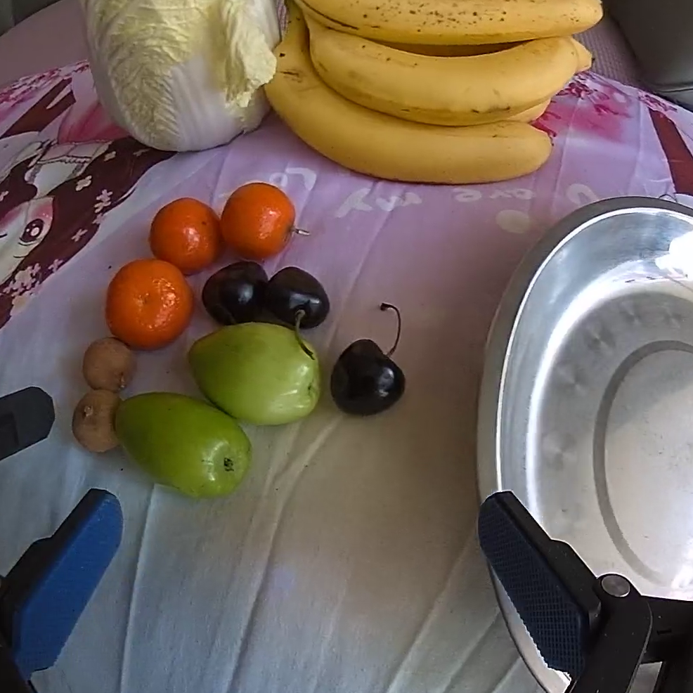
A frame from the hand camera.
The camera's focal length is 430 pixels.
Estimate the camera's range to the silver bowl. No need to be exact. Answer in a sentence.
The distance from the camera to the silver bowl comes out to 14 centimeters.
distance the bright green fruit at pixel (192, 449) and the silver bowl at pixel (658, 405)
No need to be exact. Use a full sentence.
The direct distance between the bright green fruit at pixel (192, 449) and the silver bowl at pixel (658, 405) works out to 20 centimeters.
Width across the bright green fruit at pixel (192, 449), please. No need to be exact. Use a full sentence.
The bright green fruit at pixel (192, 449) is approximately 3 centimeters in width.
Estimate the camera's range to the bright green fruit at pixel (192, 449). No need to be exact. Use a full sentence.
From the look of it, the bright green fruit at pixel (192, 449) is 15 centimeters from the camera.
